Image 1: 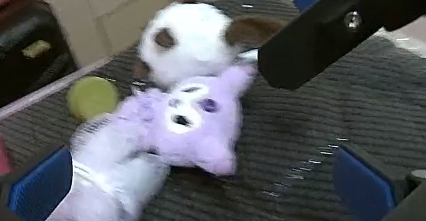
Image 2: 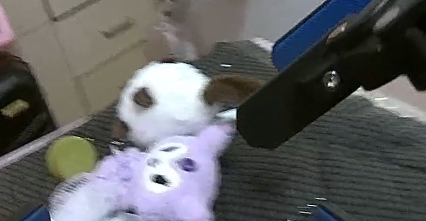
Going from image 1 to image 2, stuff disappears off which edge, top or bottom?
bottom
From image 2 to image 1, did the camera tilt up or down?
down
